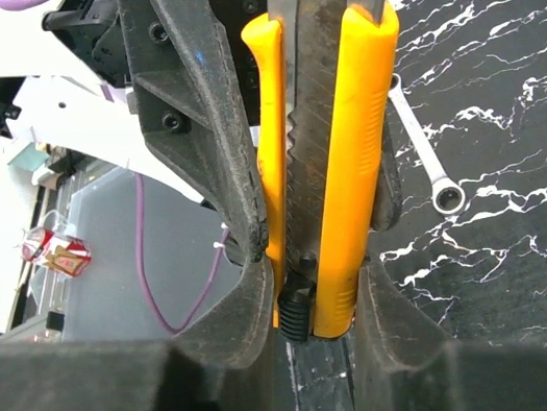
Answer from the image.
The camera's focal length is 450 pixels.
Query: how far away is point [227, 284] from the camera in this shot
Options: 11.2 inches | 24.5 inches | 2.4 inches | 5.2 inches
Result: 24.5 inches
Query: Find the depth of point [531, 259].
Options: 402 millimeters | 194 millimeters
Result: 402 millimeters
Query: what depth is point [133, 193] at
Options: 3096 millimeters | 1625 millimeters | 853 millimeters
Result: 853 millimeters
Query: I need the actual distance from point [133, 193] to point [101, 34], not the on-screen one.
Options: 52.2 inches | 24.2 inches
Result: 24.2 inches
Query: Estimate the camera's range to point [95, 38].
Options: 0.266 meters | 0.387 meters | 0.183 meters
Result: 0.266 meters
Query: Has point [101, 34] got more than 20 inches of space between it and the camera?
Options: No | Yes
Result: No
